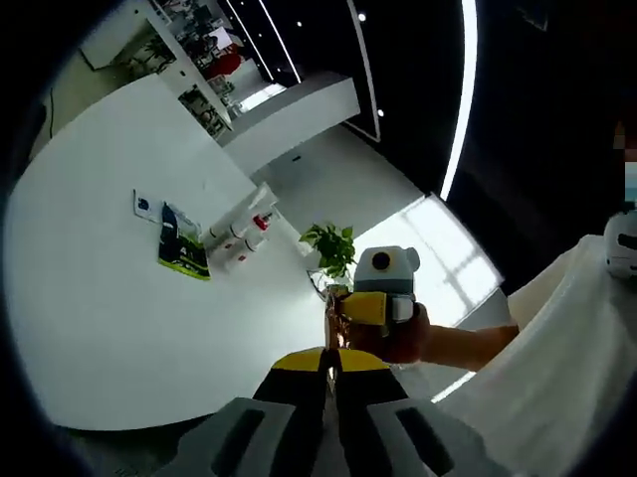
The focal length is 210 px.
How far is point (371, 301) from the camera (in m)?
0.15
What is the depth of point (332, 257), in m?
1.29
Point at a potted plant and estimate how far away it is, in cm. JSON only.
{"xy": [332, 242], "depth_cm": 129.7}
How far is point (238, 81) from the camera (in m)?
3.95
